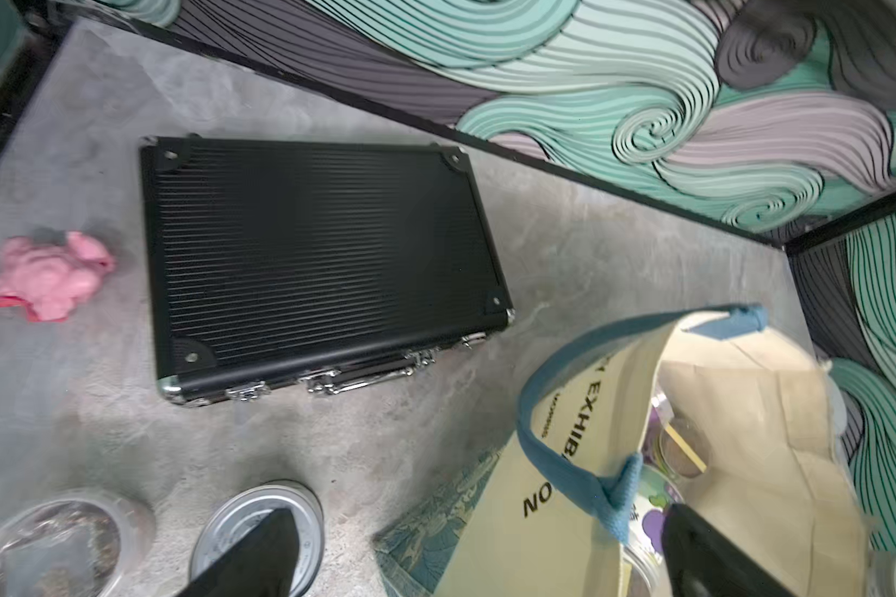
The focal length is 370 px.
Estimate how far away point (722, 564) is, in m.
0.072
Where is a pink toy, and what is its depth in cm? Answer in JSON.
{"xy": [49, 277], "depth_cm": 26.0}
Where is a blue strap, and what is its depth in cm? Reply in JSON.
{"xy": [603, 497], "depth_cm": 16.9}
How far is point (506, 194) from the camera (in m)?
0.509
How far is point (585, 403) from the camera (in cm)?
24.1
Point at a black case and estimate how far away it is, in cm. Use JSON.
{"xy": [324, 268], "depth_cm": 31.7}
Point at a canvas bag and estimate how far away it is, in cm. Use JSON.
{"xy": [505, 551], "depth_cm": 22.7}
